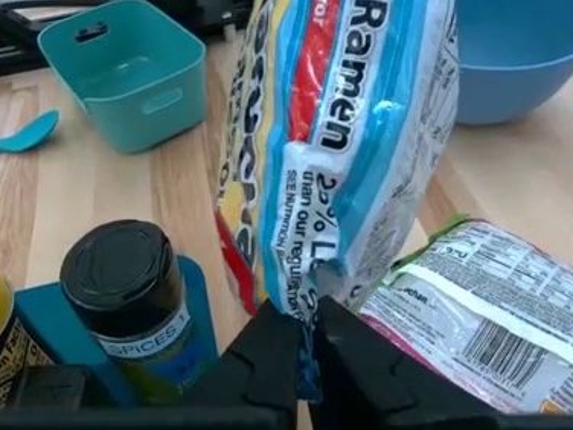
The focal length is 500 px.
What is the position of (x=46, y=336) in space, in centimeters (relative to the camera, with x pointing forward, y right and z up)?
(23.2, -11.6, -5.9)

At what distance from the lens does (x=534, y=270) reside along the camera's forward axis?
248 mm

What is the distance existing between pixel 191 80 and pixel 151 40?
118mm

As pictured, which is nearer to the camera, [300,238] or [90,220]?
[300,238]

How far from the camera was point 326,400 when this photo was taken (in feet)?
0.27

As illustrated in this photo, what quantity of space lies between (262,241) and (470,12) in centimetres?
40.5

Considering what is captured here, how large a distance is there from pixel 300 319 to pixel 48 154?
382 mm

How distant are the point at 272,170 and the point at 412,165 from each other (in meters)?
0.03

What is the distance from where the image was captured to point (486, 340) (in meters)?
0.23

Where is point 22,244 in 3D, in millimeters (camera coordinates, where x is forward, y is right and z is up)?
(339, -187, -21)

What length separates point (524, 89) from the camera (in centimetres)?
33.7

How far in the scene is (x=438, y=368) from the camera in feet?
0.77

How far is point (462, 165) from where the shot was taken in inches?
14.44

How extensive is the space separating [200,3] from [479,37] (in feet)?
0.89

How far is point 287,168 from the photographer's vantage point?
8.9cm

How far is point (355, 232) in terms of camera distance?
0.09m

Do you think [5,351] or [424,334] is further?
[424,334]

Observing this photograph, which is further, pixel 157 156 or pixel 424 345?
pixel 157 156

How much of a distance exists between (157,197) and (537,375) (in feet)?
0.86

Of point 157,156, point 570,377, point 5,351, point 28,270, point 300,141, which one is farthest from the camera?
point 157,156

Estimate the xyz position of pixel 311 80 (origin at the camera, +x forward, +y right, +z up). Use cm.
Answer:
(8.9, 0.4, 2.4)

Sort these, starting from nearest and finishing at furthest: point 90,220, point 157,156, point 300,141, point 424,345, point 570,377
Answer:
point 300,141 → point 570,377 → point 424,345 → point 90,220 → point 157,156

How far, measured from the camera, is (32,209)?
0.36 metres
